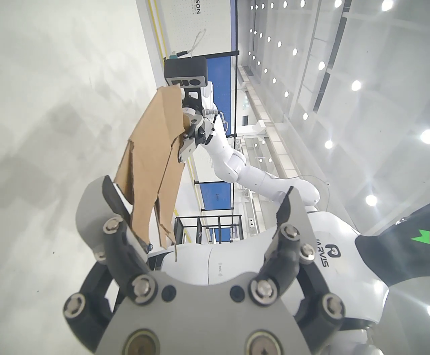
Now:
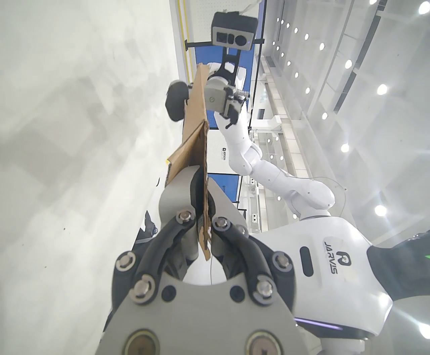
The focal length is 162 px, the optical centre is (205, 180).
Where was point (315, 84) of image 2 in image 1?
[293, 87]
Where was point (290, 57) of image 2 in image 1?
[266, 65]
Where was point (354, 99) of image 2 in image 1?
[331, 98]
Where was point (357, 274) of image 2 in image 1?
[348, 264]
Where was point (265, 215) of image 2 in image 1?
[261, 218]
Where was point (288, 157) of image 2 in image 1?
[276, 159]
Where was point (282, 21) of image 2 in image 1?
[255, 32]
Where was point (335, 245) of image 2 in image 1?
[323, 238]
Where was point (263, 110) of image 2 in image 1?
[247, 116]
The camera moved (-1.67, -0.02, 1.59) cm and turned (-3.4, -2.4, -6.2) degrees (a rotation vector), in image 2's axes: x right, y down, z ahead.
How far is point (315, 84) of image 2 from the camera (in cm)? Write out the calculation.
Same point in image 1: (293, 87)
Lens distortion: too large to triangulate
Depth: about 479.8 cm
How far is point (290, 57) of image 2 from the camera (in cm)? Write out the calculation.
Same point in image 1: (266, 65)
Lens distortion: too large to triangulate
Depth: about 570.1 cm
